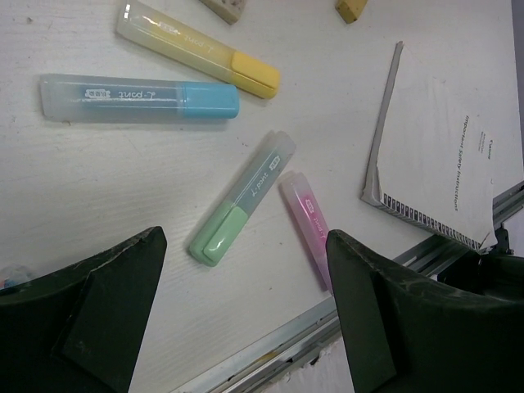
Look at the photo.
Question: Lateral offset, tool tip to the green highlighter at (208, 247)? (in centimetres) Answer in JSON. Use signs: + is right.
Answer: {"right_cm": -2.7}

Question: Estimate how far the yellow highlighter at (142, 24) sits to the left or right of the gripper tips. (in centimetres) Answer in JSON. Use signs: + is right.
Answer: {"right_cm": -6.5}

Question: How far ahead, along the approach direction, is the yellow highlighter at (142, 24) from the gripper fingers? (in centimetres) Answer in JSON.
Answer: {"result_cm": 12.5}

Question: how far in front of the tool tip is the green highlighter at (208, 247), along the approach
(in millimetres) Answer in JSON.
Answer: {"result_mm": 30}

